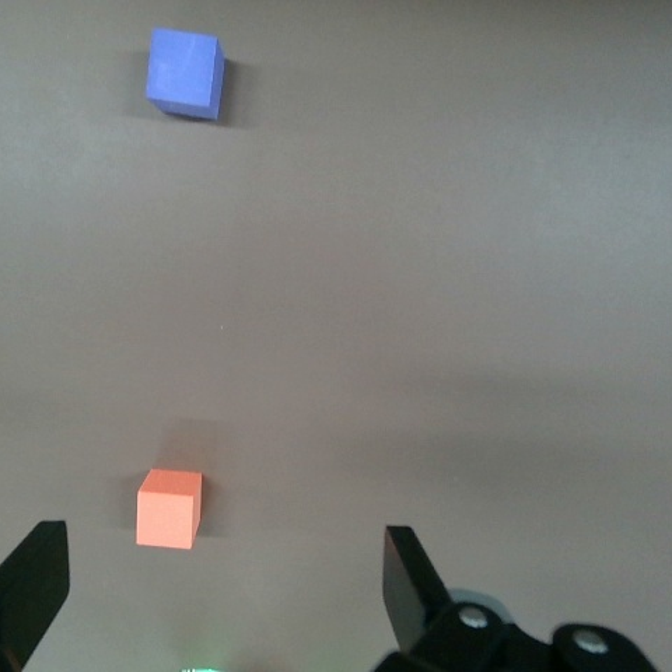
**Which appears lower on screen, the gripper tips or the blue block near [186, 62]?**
The gripper tips are lower in the 2D image.

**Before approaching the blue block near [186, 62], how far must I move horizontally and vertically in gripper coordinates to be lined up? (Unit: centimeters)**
In the gripper's frame, pointing the fingers straight at the blue block near [186, 62] calls for a shift of 5.8 cm to the left and 26.9 cm up.

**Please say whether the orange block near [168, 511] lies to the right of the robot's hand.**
no

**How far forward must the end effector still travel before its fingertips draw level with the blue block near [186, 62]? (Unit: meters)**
About 0.355 m, forward only.

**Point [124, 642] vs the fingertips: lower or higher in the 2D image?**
Point [124, 642] is lower in the 2D image.

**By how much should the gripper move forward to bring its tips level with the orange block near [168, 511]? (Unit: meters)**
The orange block near [168, 511]: 0.397 m.

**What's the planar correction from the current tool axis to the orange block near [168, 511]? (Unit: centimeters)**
Shift 9.0 cm to the left and 17.3 cm down.

